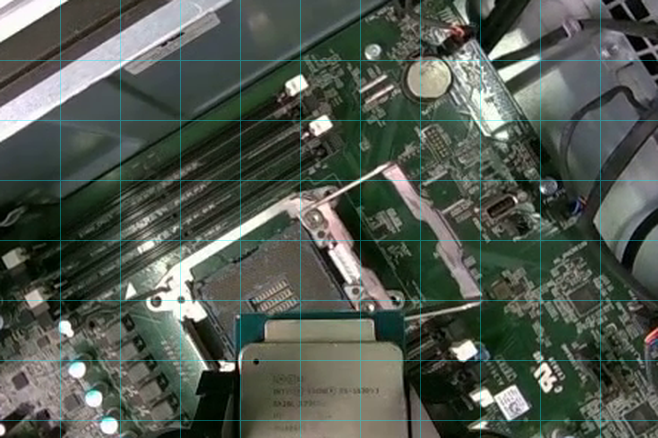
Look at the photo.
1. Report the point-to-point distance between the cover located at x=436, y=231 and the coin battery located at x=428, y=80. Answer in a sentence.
I'd say 6.8 cm.
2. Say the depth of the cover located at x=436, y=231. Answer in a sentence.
The camera is 26.2 cm from the cover located at x=436, y=231.
